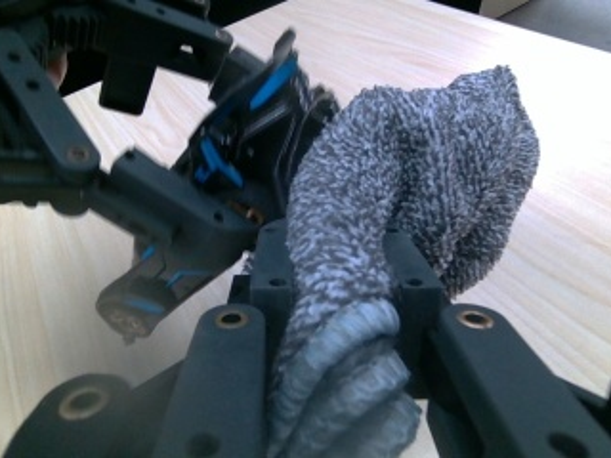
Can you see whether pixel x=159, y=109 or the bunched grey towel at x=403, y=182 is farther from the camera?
pixel x=159, y=109
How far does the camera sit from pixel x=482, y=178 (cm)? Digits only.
10
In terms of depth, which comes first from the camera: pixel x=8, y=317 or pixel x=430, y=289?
pixel x=430, y=289
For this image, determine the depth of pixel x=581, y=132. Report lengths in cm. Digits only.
30
